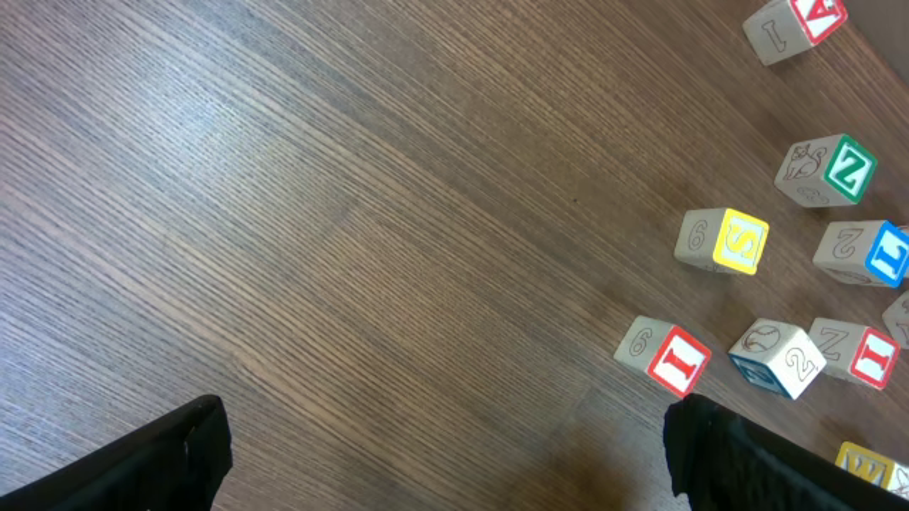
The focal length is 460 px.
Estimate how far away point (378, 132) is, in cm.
23.0
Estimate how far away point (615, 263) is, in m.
0.262
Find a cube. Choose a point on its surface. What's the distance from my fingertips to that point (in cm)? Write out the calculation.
Where the fingertips would meet: at (451, 419), depth ≈ 9.5 cm
Cube: at (777, 359), depth ≈ 25.2 cm
Forward = object depth − fingertip depth = 25.2 − 9.5 = 15.7 cm
Right of the fingertips ≈ 17.8 cm
Down from the fingertips ≈ 2.3 cm
Distance = √(forward² + right² + down²) = √(15.7² + 17.8² + 2.3²) = 23.8 cm
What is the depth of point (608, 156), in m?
0.259
